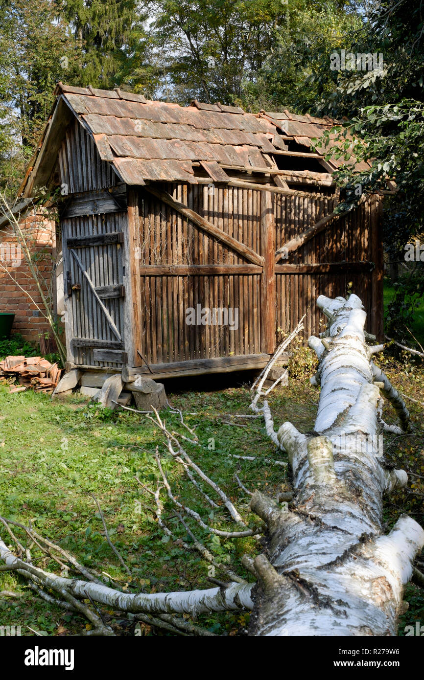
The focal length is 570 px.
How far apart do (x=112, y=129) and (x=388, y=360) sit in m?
6.31

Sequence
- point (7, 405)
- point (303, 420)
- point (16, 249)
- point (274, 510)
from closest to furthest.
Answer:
point (274, 510)
point (303, 420)
point (7, 405)
point (16, 249)

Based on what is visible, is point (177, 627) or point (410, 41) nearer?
point (177, 627)

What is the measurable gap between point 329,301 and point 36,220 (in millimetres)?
7804

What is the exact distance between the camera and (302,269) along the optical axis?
35.1 ft

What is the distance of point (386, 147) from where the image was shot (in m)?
9.35

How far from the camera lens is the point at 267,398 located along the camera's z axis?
9.24 meters

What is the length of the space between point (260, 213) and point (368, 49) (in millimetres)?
3852

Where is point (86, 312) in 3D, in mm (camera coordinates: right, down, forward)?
(-2160, -467, 9828)

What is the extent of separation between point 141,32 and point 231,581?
2999cm

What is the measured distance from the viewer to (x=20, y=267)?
1336cm

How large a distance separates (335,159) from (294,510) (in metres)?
8.69

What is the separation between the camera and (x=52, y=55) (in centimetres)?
2373

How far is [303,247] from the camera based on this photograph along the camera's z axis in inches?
425

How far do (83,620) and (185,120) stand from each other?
8096 millimetres

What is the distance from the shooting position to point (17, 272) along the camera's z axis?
43.7ft

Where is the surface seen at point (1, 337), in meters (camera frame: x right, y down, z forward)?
(-4.82, -0.06, 13.11)

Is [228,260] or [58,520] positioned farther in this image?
[228,260]

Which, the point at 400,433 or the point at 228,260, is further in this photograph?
the point at 228,260

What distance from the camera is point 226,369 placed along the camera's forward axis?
9.70 meters

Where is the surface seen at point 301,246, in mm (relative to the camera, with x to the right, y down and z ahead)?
(1679, -1761, 10734)

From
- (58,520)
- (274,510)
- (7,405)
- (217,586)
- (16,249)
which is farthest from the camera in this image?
(16,249)

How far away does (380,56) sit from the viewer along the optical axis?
34.9ft
